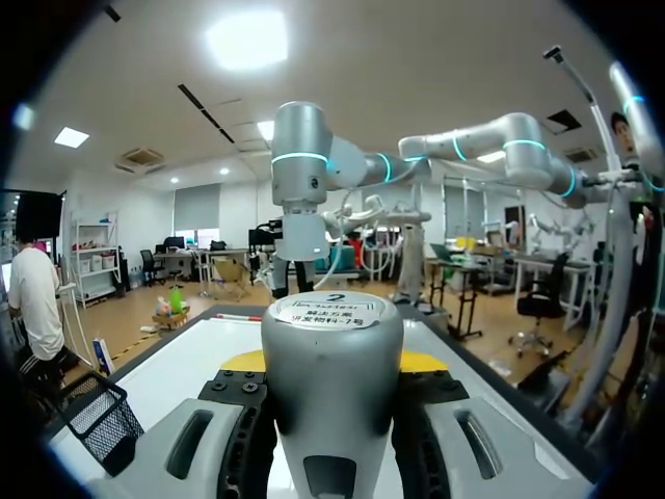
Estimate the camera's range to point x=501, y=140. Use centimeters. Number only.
38
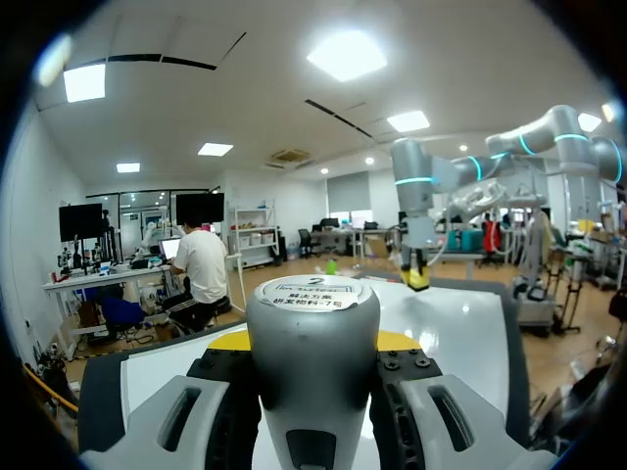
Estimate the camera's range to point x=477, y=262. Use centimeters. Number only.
338
